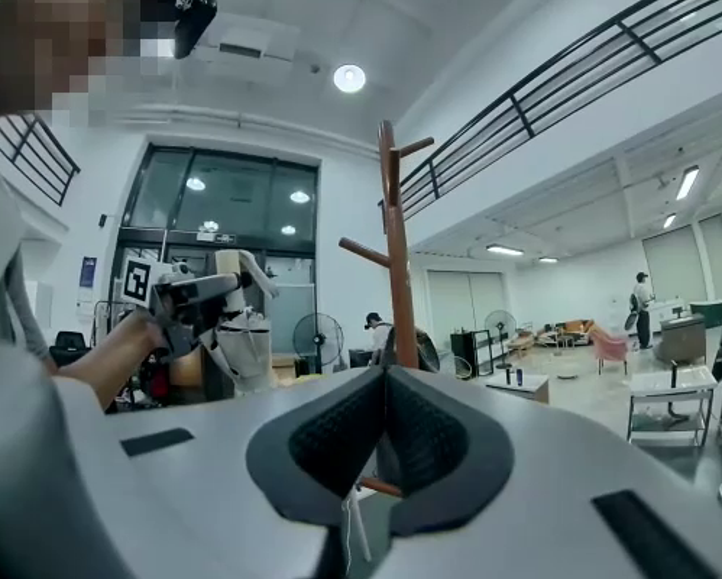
Tell me the distance from the viewpoint to the coat rack at x=397, y=248.
A) 0.33 metres B) 0.21 metres
A
Tell me the distance from the viewpoint to point x=550, y=337.
A) 4.91 metres B) 2.37 metres
A
Tell me the distance from the viewpoint to point x=229, y=155.
A) 2.19 metres B) 3.51 metres
B
Tell me the distance from the viewpoint to point x=489, y=233.
A) 6.44 metres B) 2.99 metres
B
